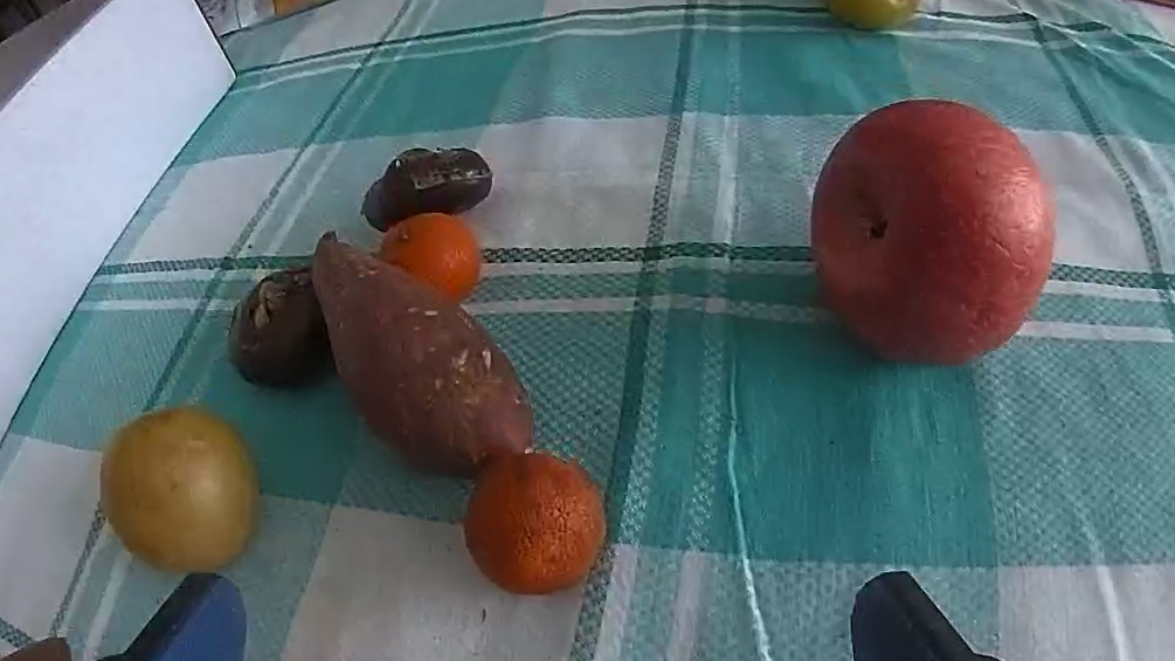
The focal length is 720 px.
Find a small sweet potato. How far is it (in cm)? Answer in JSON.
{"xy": [420, 370], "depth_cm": 17.6}
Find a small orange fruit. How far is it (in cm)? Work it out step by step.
Location: (537, 513)
Edge pixels: (469, 502), (602, 546)
Size in pixels = sqrt((602 - 469)^2 + (546 - 502)^2) = 140 px
True size: about 3.1 cm
Depth = focal length * true size / size in pixels = 720 * 3.1 / 140 = 15.9 cm
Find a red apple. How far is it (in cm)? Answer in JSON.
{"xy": [933, 211], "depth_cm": 13.9}
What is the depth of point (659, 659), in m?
0.15
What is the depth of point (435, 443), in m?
0.18
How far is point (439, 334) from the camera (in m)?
0.18
